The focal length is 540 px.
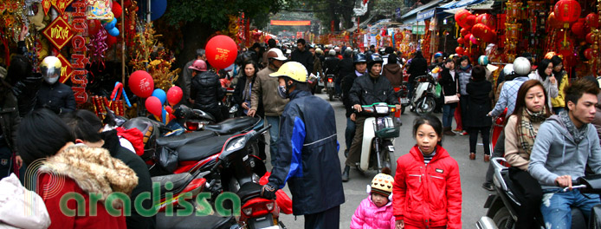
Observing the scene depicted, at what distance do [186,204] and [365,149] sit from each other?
137 inches

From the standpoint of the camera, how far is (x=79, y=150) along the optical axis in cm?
237

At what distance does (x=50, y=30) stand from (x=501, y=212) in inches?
218

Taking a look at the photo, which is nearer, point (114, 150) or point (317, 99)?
point (114, 150)

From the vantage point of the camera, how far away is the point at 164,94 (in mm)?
8828

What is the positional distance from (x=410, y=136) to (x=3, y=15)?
24.4ft

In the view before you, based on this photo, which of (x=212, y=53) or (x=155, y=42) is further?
(x=155, y=42)

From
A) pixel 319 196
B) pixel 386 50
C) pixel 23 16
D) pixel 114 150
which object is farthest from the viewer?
pixel 386 50

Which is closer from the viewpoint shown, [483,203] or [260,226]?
[260,226]

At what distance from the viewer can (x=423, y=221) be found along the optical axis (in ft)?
12.2

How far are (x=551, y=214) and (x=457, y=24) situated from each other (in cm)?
1407

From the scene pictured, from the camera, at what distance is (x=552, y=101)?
7.91 metres

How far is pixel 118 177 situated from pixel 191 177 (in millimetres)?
1847

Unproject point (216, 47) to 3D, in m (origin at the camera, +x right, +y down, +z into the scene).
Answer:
(-1.37, -1.09, 8.71)

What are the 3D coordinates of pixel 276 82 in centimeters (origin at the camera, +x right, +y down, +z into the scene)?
(-34, -45, 758)

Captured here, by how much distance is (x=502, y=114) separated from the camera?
7.50 metres

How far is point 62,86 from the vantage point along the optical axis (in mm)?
6086

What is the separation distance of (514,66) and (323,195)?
4.36 m

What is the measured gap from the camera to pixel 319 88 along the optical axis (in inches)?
746

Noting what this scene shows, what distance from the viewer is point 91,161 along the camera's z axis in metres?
2.36

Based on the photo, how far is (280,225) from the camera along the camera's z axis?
4586 mm

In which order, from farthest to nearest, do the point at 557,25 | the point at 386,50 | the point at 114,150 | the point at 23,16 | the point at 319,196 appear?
the point at 386,50, the point at 557,25, the point at 23,16, the point at 319,196, the point at 114,150

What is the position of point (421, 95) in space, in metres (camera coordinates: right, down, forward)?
(3.03, -0.47, 13.46)
